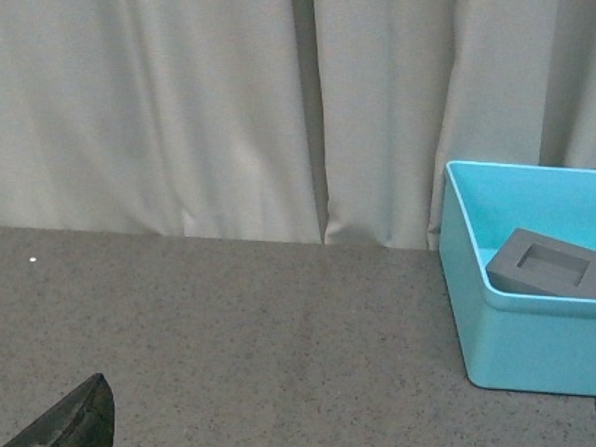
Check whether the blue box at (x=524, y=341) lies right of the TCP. Yes.
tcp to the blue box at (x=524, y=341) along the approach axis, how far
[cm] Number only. 27.7
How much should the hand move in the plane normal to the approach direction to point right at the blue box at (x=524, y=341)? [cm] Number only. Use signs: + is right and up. 16.5, -19.1
